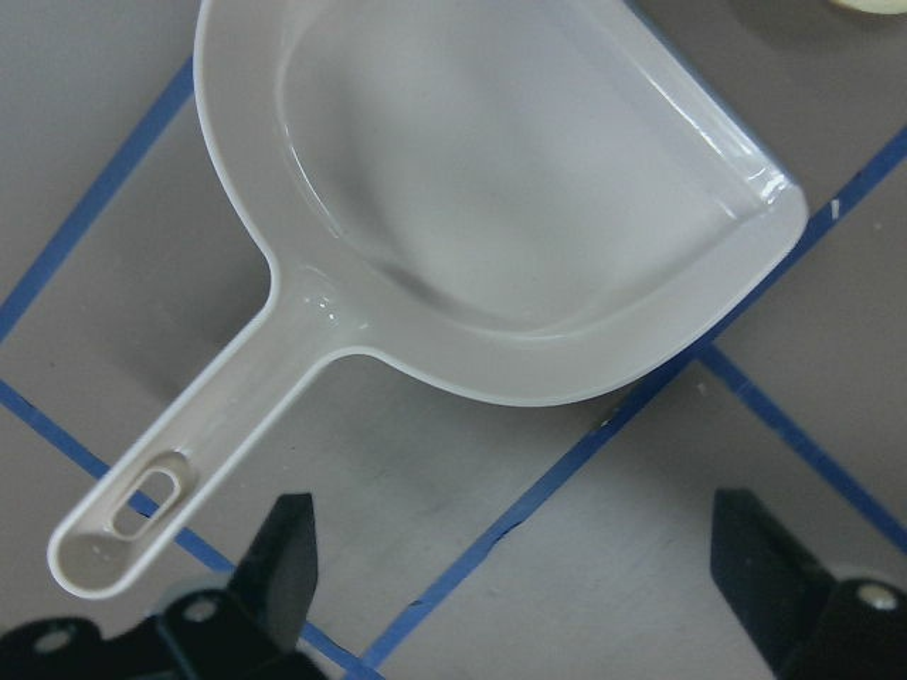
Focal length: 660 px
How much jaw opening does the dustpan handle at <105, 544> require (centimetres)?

3.0 centimetres

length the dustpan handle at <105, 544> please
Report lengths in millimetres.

136 millimetres

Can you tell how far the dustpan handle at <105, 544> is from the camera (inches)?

9.2 inches

